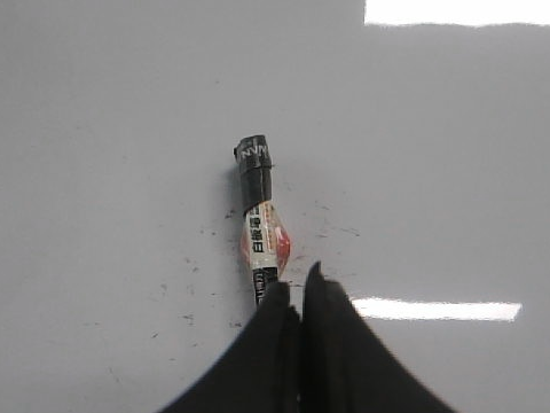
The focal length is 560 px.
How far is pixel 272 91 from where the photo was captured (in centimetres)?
37.0

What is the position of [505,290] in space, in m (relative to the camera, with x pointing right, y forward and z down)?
(0.141, 0.337, 0.051)

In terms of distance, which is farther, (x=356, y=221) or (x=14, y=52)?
(x=14, y=52)

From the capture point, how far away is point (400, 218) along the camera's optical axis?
34.9 centimetres

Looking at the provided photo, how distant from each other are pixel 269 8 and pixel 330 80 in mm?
66

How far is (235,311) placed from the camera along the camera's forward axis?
340 millimetres

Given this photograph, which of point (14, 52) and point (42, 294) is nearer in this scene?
point (42, 294)

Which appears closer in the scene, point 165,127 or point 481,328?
point 481,328

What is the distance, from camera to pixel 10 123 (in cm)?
36.9

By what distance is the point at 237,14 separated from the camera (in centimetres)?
38.2

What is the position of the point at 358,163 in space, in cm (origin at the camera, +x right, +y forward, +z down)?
(5.3, 35.8, -2.8)

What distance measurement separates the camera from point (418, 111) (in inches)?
14.34

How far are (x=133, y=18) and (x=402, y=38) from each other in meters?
0.18

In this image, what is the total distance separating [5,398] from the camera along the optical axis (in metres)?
0.33

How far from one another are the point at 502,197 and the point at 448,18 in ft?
0.42

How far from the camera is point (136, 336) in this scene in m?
0.34

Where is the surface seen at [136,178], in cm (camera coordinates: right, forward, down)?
(-8.7, 35.9, -1.8)

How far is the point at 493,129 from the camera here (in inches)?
14.18

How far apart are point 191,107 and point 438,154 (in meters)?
0.16

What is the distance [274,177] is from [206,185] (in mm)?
43

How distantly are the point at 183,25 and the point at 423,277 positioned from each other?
0.23m
